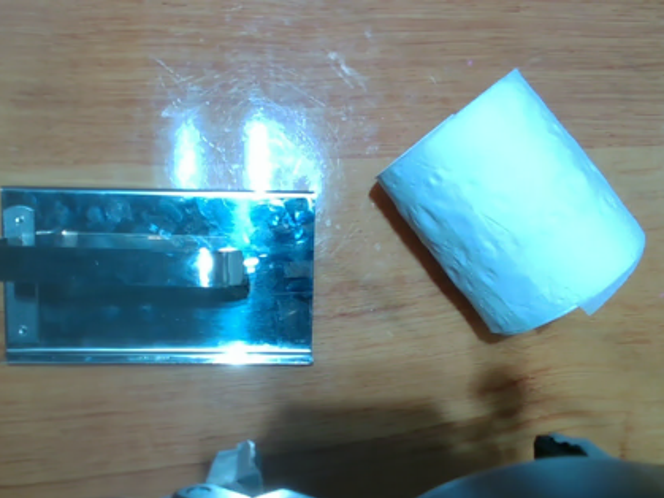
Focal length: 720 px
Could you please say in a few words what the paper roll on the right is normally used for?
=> Wiping and cleaning
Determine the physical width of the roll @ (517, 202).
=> 11.7 centimetres
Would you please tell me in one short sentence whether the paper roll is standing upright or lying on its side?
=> The paper roll is lying on its side.
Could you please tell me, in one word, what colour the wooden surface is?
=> Brown
